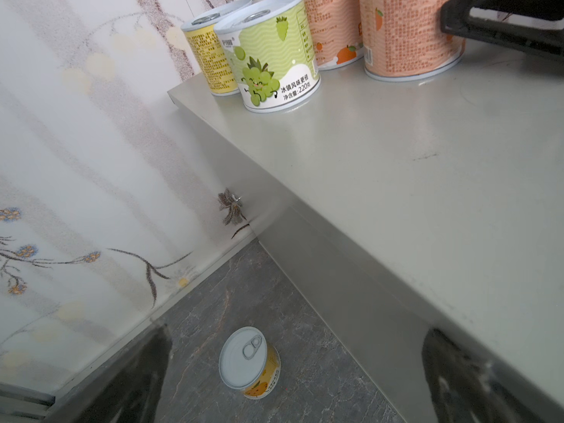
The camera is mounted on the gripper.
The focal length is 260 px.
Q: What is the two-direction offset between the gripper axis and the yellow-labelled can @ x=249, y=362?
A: 2.4 inches to the left and 11.1 inches down
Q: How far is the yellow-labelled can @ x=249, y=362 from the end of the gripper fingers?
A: Approx. 13.0 inches
